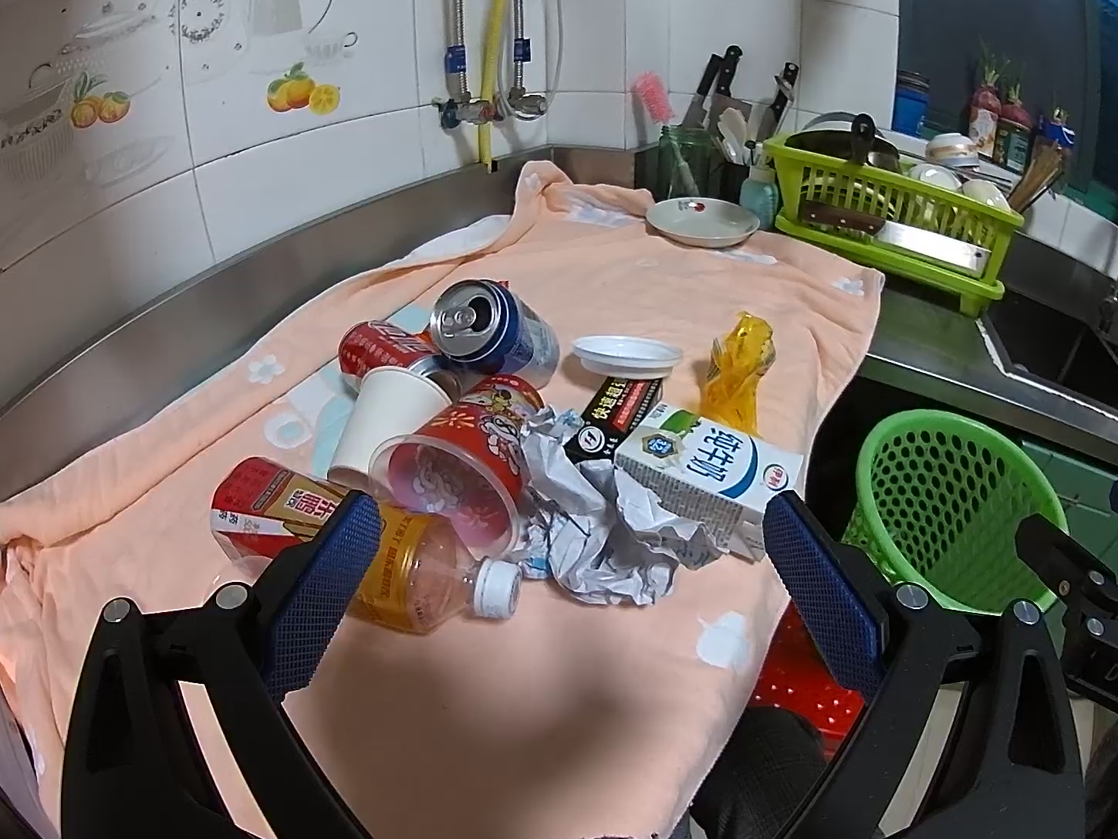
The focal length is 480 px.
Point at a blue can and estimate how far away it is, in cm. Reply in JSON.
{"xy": [484, 326], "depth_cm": 31.0}
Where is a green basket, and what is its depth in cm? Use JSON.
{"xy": [805, 177], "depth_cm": 59.3}
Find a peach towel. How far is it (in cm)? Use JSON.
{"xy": [475, 741], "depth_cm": 17.0}
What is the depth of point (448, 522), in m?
0.235
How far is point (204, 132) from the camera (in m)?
0.325
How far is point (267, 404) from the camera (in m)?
0.382
